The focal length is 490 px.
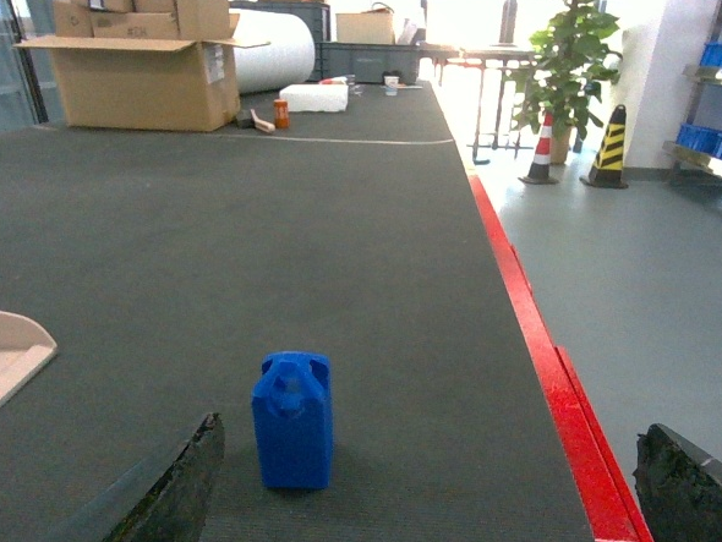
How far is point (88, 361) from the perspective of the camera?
451mm

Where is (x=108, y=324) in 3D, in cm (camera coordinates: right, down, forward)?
(-26.1, 5.6, 51.0)

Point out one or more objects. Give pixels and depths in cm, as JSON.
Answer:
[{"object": "red strip", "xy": [551, 389], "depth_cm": 41.3}]

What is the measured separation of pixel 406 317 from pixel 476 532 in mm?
266

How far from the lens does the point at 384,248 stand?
70.8cm

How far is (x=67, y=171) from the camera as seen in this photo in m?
1.057

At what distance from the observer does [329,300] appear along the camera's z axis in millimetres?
562

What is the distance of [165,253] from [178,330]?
21.9 centimetres

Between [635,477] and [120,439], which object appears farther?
[120,439]

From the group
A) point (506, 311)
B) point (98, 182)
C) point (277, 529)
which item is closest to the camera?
point (277, 529)

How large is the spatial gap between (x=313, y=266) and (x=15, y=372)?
34.0 centimetres

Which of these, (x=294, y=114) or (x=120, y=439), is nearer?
(x=120, y=439)

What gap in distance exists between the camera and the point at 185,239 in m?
0.729

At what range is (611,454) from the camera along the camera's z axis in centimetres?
34.9

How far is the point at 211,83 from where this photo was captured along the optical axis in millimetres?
1460

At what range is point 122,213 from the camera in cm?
82.2

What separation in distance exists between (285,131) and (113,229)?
2.759 feet

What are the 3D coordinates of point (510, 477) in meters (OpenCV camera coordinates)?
(0.102, 0.142, 0.323)
